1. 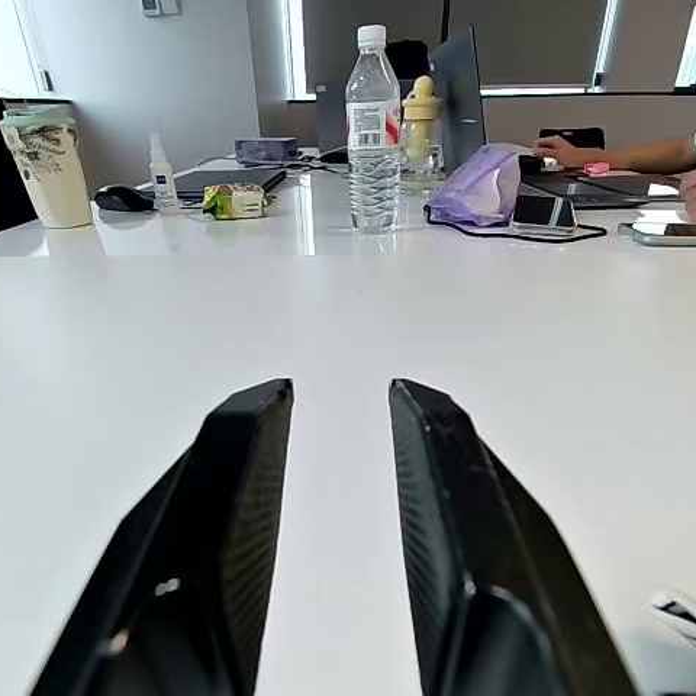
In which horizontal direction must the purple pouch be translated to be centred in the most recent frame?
Left
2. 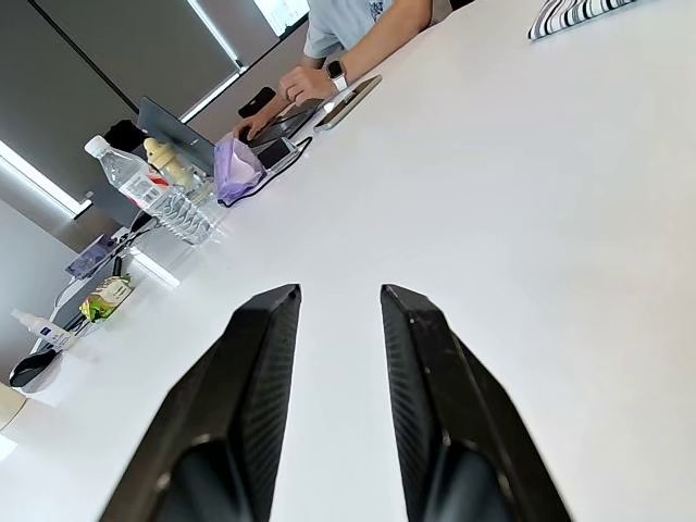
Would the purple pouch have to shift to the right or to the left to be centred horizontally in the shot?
Right
